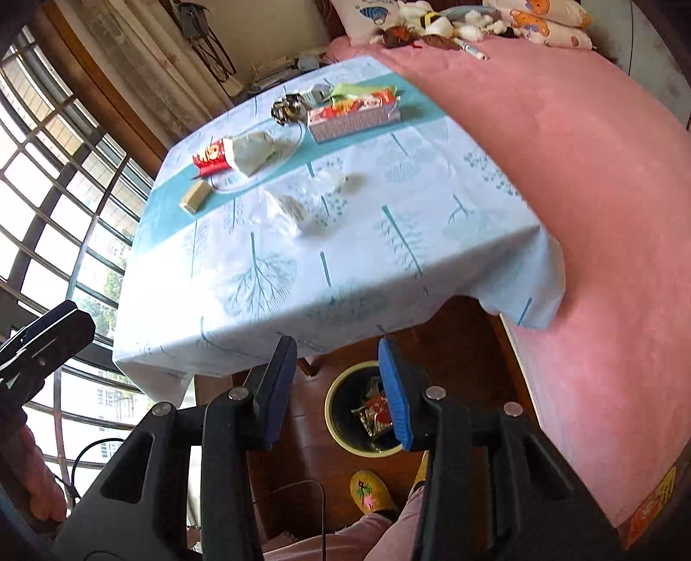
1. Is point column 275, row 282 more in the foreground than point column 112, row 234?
Yes
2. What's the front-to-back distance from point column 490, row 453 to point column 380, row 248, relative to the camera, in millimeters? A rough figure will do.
About 231 mm.
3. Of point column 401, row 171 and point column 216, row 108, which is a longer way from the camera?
Probably point column 216, row 108.
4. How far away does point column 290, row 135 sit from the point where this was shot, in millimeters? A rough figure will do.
Roughly 461 mm.
